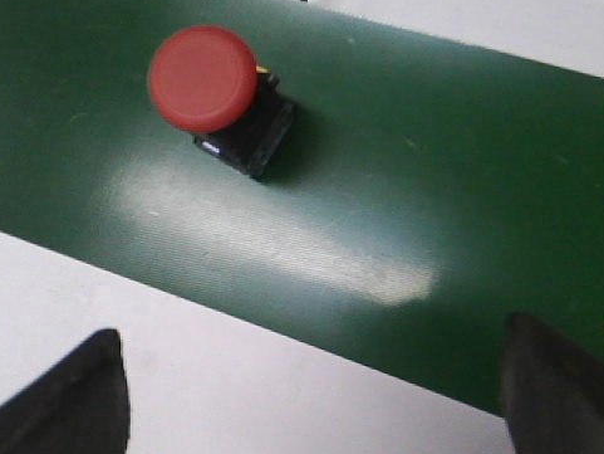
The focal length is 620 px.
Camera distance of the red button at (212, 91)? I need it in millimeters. 179
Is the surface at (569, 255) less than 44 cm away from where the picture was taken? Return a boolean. true
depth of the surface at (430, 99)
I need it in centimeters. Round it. 27
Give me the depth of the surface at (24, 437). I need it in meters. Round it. 0.08
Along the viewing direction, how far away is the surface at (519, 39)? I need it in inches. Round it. 13
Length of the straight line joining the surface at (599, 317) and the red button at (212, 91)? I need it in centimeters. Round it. 18
